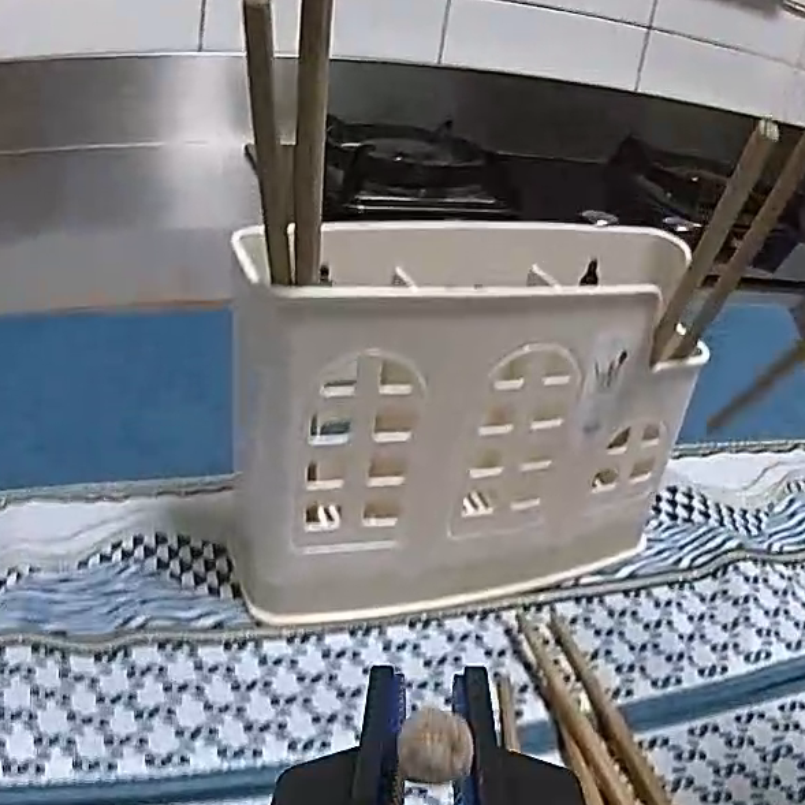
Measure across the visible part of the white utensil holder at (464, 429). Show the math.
Real span: about 15.8 cm
Opposite edges: (470, 222), (470, 604)
Span in the image = 604 - 222 = 382 px
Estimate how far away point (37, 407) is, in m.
0.42
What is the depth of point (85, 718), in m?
0.27
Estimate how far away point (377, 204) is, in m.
0.83
